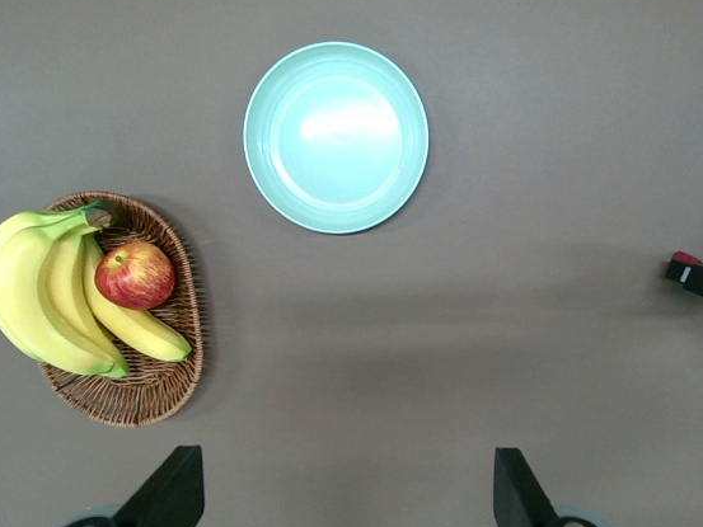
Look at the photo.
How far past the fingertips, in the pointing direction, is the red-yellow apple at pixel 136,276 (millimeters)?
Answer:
around 357 millimeters
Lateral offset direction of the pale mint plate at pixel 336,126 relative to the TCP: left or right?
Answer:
left
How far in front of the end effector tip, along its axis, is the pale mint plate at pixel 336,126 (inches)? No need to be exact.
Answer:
around 15 inches
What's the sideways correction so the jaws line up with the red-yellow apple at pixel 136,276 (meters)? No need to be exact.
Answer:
0.25 meters to the left
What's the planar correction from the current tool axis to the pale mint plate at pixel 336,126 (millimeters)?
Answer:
40 millimeters to the left; 188 millimeters up
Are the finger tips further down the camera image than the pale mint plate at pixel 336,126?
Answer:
yes
